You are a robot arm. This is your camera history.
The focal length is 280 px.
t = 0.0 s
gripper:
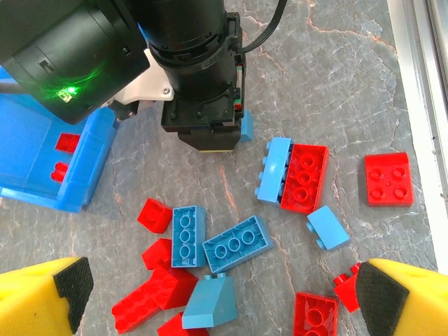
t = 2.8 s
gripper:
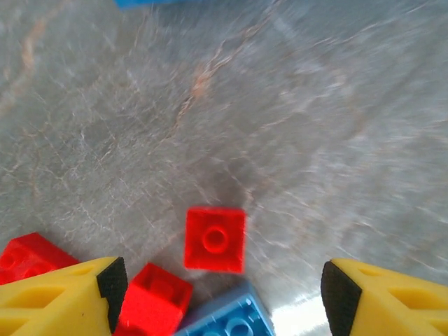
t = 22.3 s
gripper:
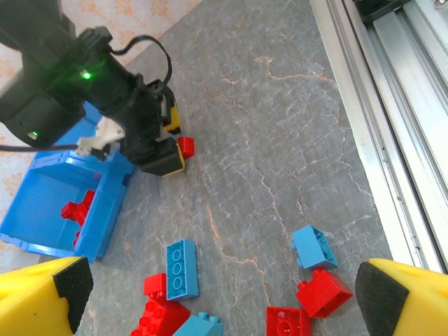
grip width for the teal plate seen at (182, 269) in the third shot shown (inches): 1.5
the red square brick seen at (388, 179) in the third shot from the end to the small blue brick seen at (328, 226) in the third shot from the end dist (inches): 2.5
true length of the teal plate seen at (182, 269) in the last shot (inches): 2.6
